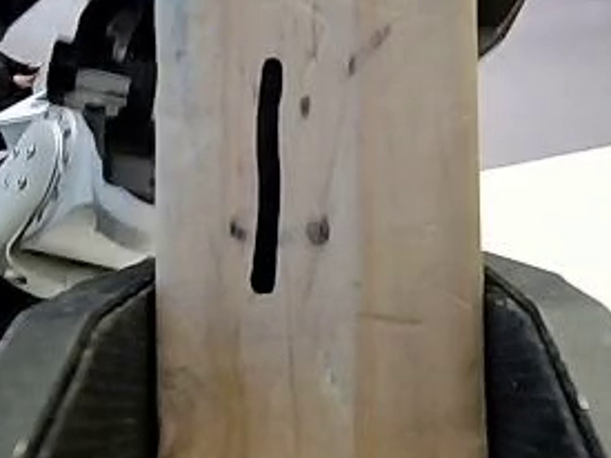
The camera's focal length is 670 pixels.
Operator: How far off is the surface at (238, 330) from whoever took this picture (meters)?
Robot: About 0.083 meters.
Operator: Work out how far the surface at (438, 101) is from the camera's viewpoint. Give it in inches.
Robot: The depth is 3.1 inches.
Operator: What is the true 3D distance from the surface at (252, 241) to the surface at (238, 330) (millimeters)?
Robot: The distance is about 11 millimeters.
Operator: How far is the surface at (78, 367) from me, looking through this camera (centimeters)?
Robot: 6.7 centimeters from the camera.
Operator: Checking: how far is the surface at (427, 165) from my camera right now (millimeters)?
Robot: I'd estimate 80 millimeters.
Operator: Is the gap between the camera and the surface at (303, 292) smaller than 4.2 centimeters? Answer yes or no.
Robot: no
